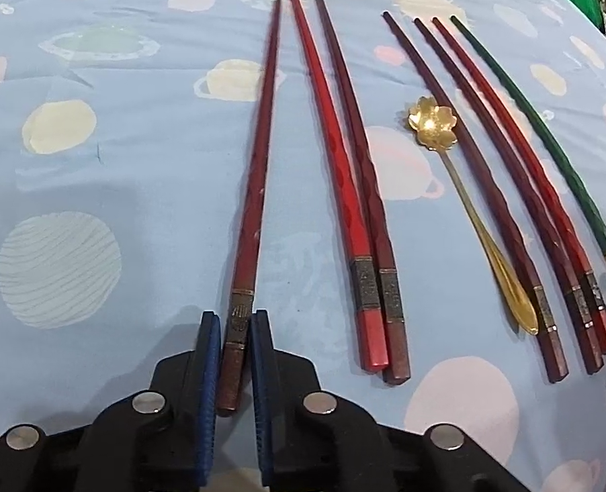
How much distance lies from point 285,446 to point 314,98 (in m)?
0.158

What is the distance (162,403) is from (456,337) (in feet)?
0.350

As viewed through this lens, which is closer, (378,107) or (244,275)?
(244,275)

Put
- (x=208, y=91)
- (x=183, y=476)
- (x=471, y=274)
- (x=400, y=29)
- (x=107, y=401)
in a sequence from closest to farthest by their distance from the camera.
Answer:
(x=183, y=476) → (x=107, y=401) → (x=471, y=274) → (x=208, y=91) → (x=400, y=29)

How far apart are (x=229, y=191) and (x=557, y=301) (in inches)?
5.93

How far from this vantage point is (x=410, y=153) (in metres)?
0.182

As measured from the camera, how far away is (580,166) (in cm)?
20.9

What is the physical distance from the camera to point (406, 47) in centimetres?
22.6

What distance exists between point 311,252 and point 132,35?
157mm

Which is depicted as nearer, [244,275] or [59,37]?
[244,275]

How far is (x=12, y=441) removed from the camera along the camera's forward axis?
5.8 centimetres

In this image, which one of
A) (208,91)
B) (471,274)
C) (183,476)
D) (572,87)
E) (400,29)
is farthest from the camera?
(572,87)

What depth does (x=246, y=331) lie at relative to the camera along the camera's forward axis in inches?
5.02

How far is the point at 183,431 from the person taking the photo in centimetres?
7.5

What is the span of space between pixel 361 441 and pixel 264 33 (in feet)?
0.692

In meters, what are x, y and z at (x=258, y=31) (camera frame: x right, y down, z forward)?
(-0.022, -0.121, 0.210)

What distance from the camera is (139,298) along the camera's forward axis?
0.127 meters

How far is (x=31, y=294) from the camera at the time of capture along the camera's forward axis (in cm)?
11.8

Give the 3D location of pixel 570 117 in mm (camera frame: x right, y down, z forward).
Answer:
(191, -83, 233)

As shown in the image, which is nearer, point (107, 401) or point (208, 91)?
point (107, 401)

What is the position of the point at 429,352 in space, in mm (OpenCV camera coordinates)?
(45, 37, 138)

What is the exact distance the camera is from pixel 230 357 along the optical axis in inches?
4.81

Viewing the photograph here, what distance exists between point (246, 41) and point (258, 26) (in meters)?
0.019
